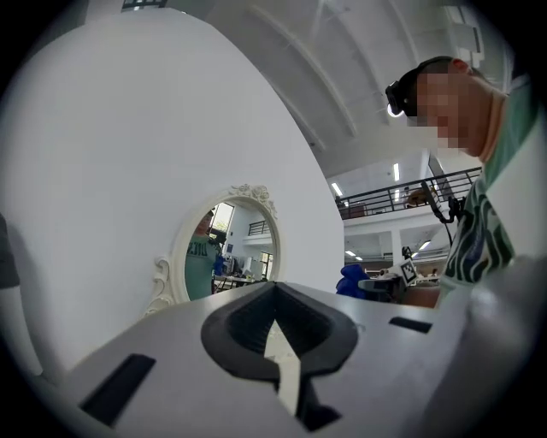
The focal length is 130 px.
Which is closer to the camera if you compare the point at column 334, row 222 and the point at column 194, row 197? The point at column 194, row 197.
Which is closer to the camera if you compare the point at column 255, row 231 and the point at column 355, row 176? The point at column 255, row 231.
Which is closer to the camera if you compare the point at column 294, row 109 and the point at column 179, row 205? The point at column 179, row 205.
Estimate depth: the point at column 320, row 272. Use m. 1.103 metres.
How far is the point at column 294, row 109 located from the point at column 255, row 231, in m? 5.195 metres.
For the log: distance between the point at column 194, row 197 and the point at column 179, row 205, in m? 0.070 metres.
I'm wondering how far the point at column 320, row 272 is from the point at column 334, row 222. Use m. 0.757 metres.
